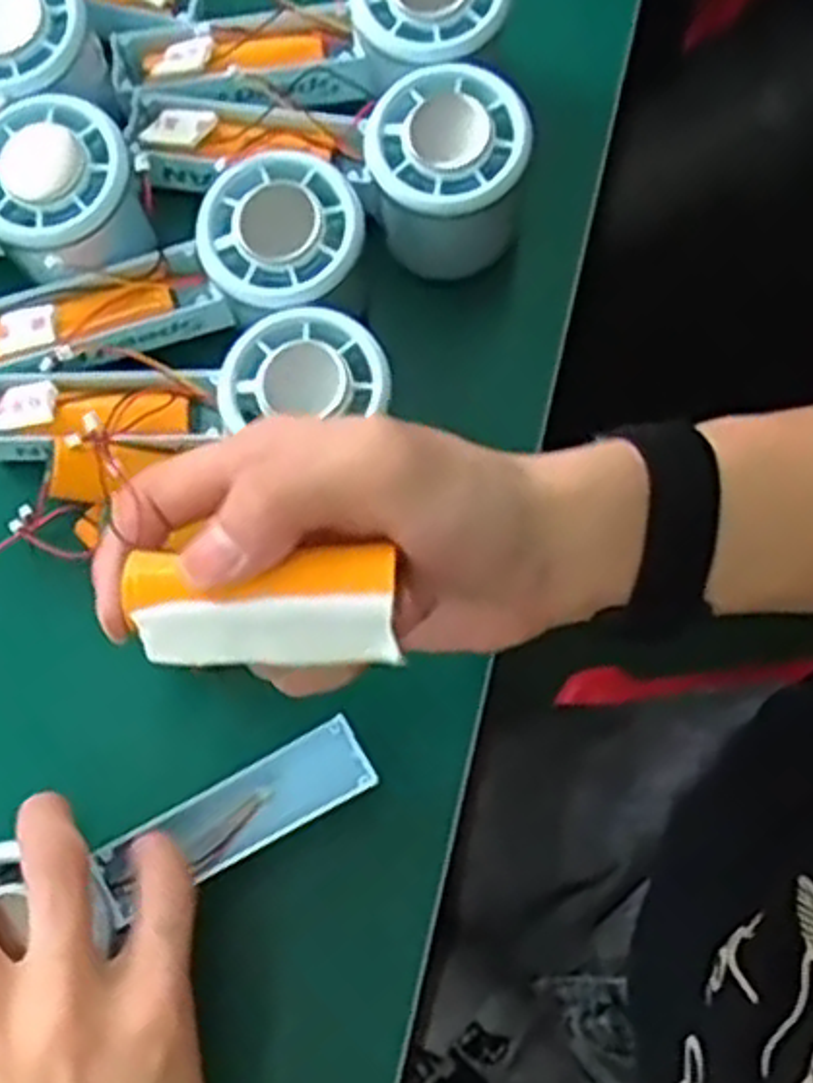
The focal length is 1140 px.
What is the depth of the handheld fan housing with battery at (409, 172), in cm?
42.9
